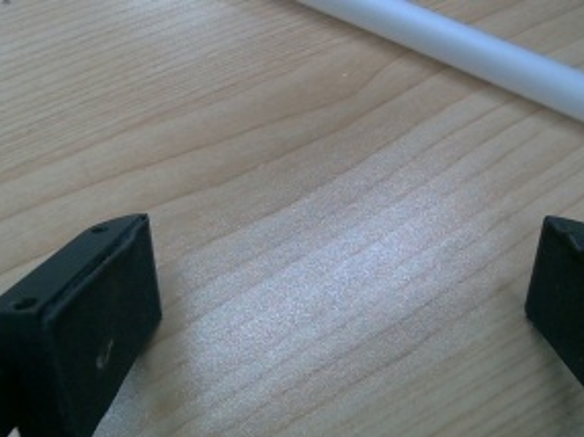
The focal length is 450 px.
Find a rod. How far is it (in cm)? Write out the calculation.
Position in the image: (537, 83)
Endpoints: (523, 96), (539, 56)
Size in pixels = √((539 - 523)² + (96 - 56)²) = 43 px
Real size ≈ 1.2 cm
Depth = focal length × real size / size in pixels = 450 × 1.2 / 43 = 12.6 cm
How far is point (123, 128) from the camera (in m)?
0.122
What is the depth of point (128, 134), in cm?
12.1
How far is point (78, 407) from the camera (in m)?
0.065
